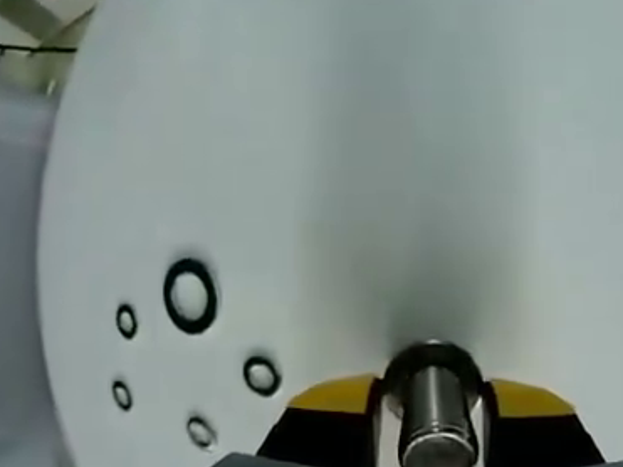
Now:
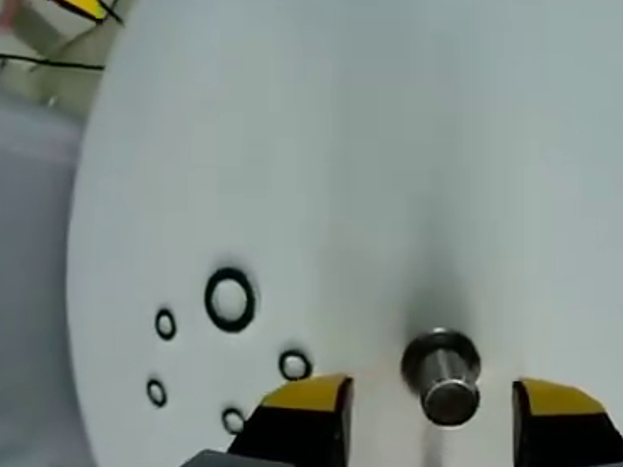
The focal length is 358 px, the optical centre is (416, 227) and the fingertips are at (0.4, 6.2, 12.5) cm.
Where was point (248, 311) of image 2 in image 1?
[210, 309]
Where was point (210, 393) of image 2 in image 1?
[174, 399]
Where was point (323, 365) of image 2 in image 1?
[293, 374]
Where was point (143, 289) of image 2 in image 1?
[111, 282]
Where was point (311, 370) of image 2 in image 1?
[280, 380]
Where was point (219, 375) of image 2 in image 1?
[182, 379]
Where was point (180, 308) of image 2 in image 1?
[141, 303]
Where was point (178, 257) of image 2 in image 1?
[145, 248]
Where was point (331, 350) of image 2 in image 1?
[307, 357]
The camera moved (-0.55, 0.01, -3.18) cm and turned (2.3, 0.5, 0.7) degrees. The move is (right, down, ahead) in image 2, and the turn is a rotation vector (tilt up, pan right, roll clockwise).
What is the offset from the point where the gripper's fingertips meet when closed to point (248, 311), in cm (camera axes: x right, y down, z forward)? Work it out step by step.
Match in image 1: (210, 309)
Lens distortion: too large to triangulate
Depth by eye ~ 16.9 cm
Right of the camera ~ -8.8 cm
Down from the camera ~ 4.4 cm
Offset = (right, down, depth) - fingertips = (-8.8, 4.4, 16.9) - (0.4, 6.2, 12.5) = (-9.2, -1.8, 4.4) cm
Would the fingertips close on that exact spot? no
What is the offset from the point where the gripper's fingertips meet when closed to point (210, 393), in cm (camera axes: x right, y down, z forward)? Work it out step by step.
Match in image 1: (174, 399)
Lens distortion: too large to triangulate
Depth by eye ~ 16.1 cm
Right of the camera ~ -11.6 cm
Down from the camera ~ 9.3 cm
Offset = (right, down, depth) - fingertips = (-11.6, 9.3, 16.1) - (0.4, 6.2, 12.5) = (-12.0, 3.1, 3.6) cm
Would the fingertips close on that exact spot? no
